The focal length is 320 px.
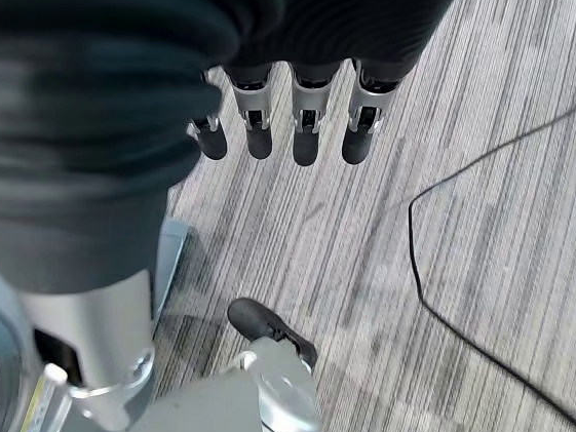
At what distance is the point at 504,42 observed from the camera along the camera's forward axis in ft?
2.112

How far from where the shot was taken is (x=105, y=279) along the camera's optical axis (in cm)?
6.0

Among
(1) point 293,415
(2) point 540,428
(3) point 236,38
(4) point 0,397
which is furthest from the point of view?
(2) point 540,428

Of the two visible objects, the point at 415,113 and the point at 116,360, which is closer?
the point at 116,360

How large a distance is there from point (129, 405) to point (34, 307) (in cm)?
4.1

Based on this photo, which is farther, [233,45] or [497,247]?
[497,247]

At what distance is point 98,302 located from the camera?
6.1 centimetres

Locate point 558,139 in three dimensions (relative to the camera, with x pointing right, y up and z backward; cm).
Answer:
(48.1, 13.6, -60.0)

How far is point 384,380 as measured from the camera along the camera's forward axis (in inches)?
21.71

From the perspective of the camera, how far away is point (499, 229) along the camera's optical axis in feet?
1.910

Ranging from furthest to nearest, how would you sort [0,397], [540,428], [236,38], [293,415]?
[540,428]
[0,397]
[293,415]
[236,38]

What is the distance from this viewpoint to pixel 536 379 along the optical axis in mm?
535

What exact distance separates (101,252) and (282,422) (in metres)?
0.279

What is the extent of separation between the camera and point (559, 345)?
541 millimetres

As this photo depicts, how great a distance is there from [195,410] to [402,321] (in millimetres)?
455

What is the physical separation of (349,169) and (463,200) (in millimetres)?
209

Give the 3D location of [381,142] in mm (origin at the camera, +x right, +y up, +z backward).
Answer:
(177, 140, -632)

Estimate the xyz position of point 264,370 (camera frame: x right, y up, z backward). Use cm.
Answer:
(-2.3, -15.1, -31.0)

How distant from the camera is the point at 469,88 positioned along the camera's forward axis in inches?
24.95

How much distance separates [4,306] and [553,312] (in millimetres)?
761

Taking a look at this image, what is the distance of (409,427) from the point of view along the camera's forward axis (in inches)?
21.03

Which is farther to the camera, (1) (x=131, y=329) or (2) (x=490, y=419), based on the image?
(2) (x=490, y=419)

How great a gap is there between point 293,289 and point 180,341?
0.749 ft
